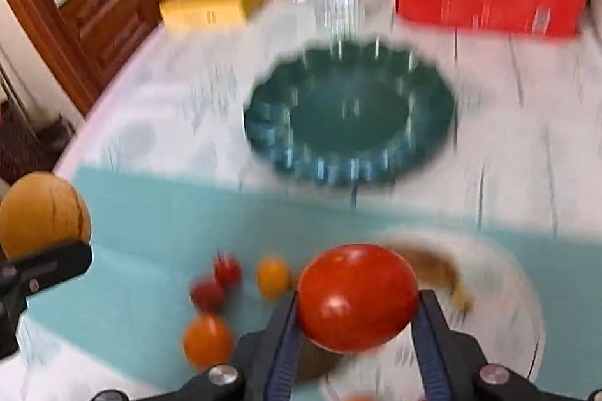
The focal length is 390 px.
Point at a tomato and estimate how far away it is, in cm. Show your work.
Position in the image: (358, 297)
Endpoints: (297, 302), (417, 294)
Span in the image = sqrt((417 - 297)**2 + (302 - 294)**2) = 120 px
True span ~ 3.4 cm
Distance = focal length * true span / span in the image = 390 * 3.4 / 120 = 11.1 cm
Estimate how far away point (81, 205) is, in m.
0.160
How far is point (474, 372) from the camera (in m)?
0.074
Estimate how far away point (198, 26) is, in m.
0.614
